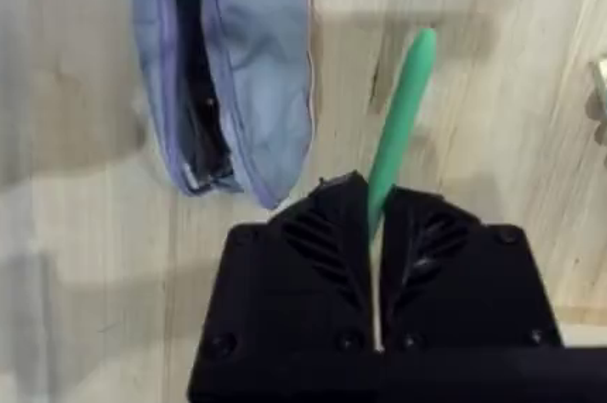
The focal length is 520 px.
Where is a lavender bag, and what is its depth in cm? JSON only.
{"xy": [220, 50], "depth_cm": 26.6}
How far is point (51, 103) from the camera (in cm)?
34.9
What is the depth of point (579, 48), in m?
0.375
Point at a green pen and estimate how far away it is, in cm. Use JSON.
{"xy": [397, 127], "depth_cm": 19.2}
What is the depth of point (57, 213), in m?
0.374
